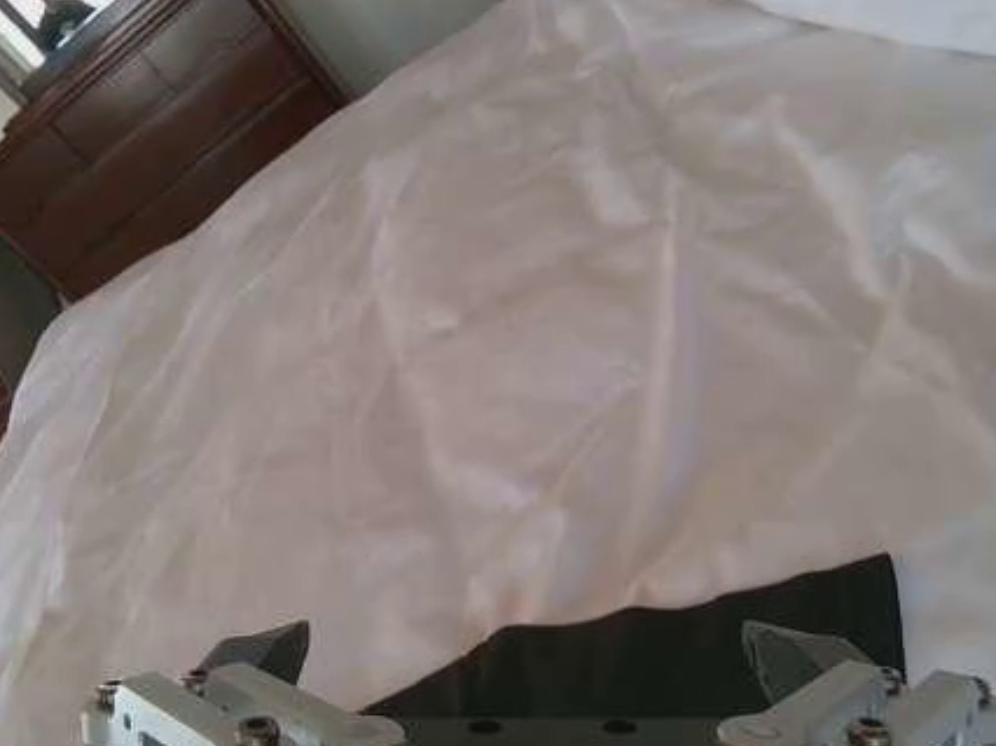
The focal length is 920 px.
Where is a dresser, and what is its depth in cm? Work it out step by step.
Position in the image: (202, 85)
Opposite edges: (14, 244), (282, 18)
Apparent size = √((282 - 14)² + (244 - 18)²) = 351 px
Actual size ≈ 109.8 cm
Depth = focal length × actual size / apparent size = 920 × 109.8 / 351 = 287.8 cm
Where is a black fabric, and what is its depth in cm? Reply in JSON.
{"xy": [639, 662], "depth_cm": 38.7}
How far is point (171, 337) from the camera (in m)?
1.102
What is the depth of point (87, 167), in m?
2.795
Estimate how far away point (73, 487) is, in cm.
93.7
